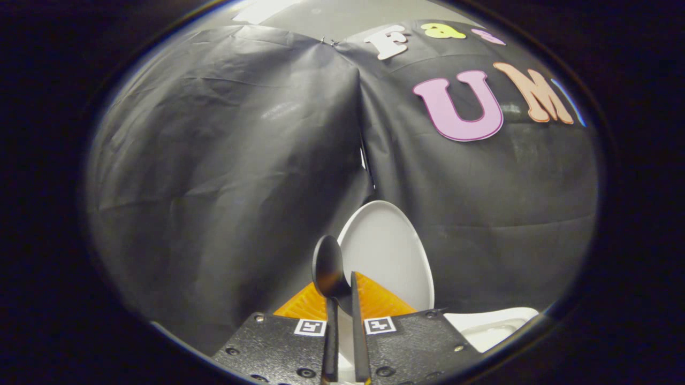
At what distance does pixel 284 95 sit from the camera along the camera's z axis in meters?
0.445

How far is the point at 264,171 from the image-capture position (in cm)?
34.9

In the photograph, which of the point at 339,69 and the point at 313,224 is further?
the point at 339,69

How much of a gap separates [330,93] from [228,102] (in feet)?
1.184

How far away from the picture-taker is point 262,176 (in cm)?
34.4

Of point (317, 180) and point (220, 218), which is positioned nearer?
point (220, 218)

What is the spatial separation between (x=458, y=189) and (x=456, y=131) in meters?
0.222

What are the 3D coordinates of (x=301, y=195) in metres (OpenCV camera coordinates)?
(-0.107, -0.002, 0.389)

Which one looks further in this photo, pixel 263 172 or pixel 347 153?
pixel 347 153

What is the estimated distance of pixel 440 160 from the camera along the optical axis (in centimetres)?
47.3

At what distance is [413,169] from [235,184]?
19.90 inches

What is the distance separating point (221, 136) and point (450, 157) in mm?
651

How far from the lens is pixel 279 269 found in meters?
0.320

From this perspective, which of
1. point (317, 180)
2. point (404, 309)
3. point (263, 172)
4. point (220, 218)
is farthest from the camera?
point (317, 180)

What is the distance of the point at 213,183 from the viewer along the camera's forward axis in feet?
0.939

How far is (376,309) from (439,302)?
56.9 centimetres

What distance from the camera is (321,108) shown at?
474mm

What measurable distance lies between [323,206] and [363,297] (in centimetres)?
33.9

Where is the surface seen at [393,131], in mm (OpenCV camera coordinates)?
(169, -276, 581)

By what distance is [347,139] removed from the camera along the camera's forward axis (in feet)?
1.691

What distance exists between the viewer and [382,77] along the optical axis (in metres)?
0.636

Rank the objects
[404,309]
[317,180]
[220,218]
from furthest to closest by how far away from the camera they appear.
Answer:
[317,180]
[220,218]
[404,309]

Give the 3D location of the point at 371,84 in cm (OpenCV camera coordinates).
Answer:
(11.4, -61.4, 65.3)
